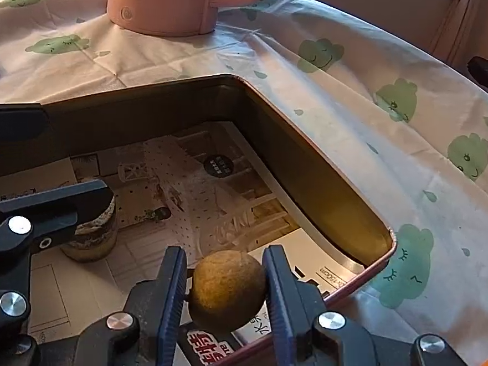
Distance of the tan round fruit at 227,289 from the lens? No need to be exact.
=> around 0.10 meters
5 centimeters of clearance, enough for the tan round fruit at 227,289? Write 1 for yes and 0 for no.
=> 1
